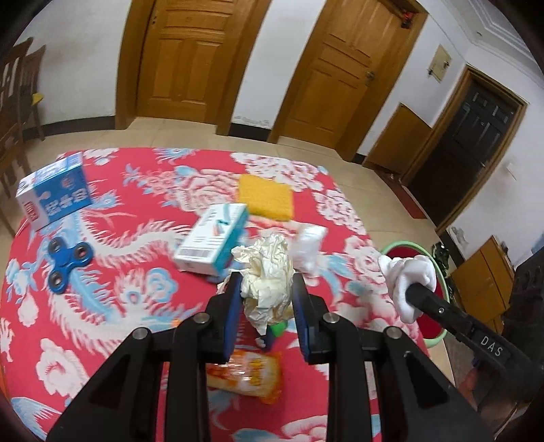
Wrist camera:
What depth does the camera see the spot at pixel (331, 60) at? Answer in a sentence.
The spot at pixel (331, 60) sits 4.5 ft from the camera.

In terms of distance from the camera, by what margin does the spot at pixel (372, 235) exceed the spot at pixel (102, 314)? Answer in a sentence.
Measured from the camera, the spot at pixel (372, 235) sits behind the spot at pixel (102, 314) by 3.9 ft.

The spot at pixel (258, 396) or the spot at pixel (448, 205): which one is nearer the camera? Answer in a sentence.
For the spot at pixel (258, 396) versus the spot at pixel (448, 205), closer to the camera is the spot at pixel (258, 396).

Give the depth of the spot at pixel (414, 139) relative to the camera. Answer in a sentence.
Looking through the camera, the spot at pixel (414, 139) is about 6.3 ft away.

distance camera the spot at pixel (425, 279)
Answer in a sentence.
The distance between the camera and the spot at pixel (425, 279) comes out to 0.4 ft.

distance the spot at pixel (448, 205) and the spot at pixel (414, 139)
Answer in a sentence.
The distance of the spot at pixel (448, 205) from the spot at pixel (414, 139) is about 2.9 ft.

